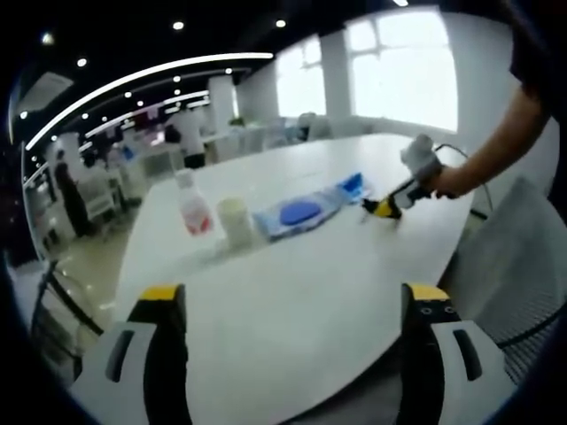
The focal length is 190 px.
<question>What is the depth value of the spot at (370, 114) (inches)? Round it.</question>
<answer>about 99 inches</answer>
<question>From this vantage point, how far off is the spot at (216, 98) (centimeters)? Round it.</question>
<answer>about 468 centimeters</answer>
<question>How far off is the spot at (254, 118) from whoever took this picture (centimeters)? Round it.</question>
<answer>about 541 centimeters</answer>
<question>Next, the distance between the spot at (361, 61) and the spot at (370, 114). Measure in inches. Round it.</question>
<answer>about 37 inches</answer>
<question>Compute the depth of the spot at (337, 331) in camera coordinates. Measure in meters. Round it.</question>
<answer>about 0.20 meters</answer>
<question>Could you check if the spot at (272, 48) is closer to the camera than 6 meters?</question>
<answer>yes</answer>
